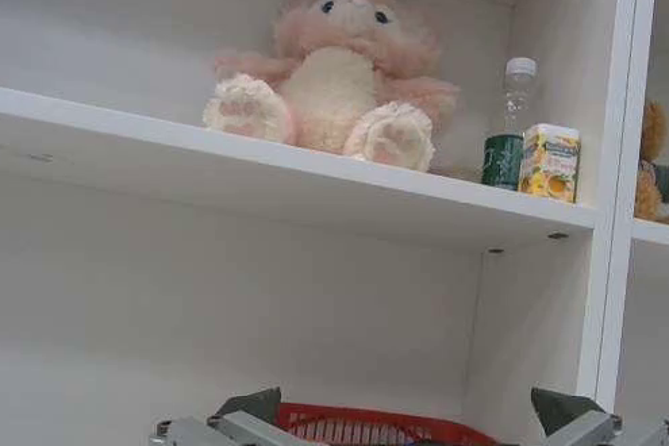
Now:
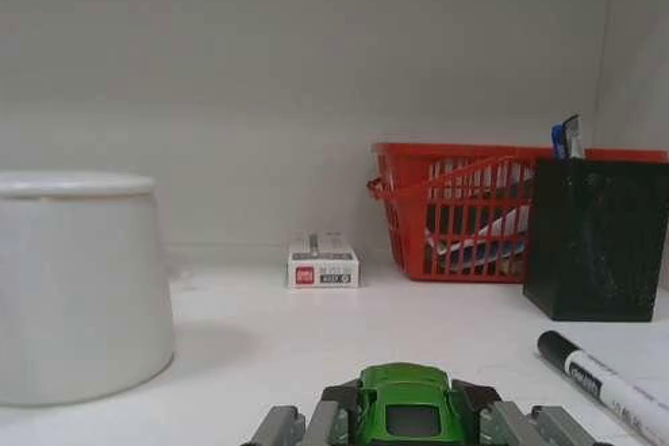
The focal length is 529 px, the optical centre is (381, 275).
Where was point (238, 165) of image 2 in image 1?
[122, 411]
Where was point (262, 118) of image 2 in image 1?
[156, 368]
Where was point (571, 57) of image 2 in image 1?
[444, 342]
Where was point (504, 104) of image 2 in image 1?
[385, 377]
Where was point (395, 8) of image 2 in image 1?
[295, 288]
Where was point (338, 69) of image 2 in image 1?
[237, 333]
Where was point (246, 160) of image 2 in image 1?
[132, 406]
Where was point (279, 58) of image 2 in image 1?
[182, 317]
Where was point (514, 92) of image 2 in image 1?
[394, 367]
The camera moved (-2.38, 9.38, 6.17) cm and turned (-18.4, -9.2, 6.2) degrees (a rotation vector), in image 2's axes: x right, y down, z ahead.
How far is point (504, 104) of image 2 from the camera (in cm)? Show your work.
In image 1: (385, 377)
Lens distortion: small
With the camera's turn undone = (385, 377) rotated by (18.4, 9.2, -6.2) degrees = (473, 200)
Parallax in y = 200 - 104 = 96 px
Pixels from centre = 200 - 275 = -75 px
Depth = (focal length · move down - pixels from centre · move ahead) / parallax = (529 · 9.38 - (-75) · 6.17) / 96 = (4962.02 - (-462.75)) / 96 = 5424.77 / 96 = 56.5 cm
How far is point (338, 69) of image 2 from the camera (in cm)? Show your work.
In image 1: (237, 333)
Lens distortion: small
With the camera's turn undone = (237, 333) rotated by (18.4, 9.2, -6.2) degrees = (322, 173)
Parallax in y = 173 - 69 = 104 px
Pixels from centre = 173 - 275 = -102 px
Depth = (focal length · move down - pixels from centre · move ahead) / parallax = (529 · 9.38 - (-102) · 6.17) / 104 = (4962.02 - (-629.34)) / 104 = 5591.36 / 104 = 53.8 cm
